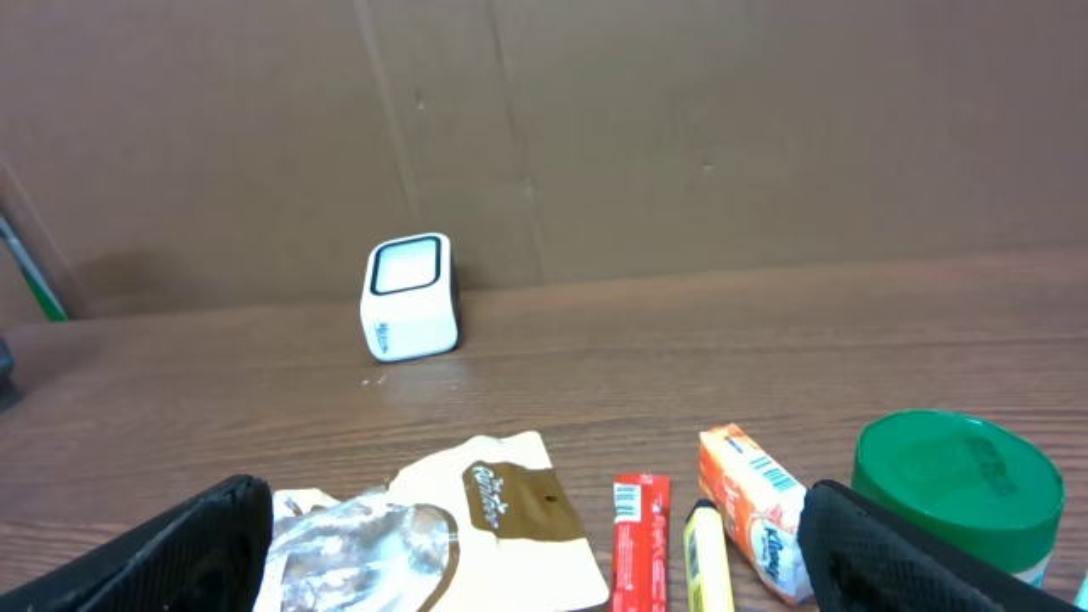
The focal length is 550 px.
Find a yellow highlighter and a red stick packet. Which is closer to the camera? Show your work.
Yellow highlighter: pixel (704, 532), depth ≈ 27.7 cm
Red stick packet: pixel (640, 490), depth ≈ 32.9 cm
Compare the depths: 27.7 < 32.9
Closer: yellow highlighter
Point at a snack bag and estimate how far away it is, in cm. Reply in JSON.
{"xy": [750, 485], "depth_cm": 26.5}
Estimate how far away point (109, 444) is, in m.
0.50
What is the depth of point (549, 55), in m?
0.54
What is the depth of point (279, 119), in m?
0.64
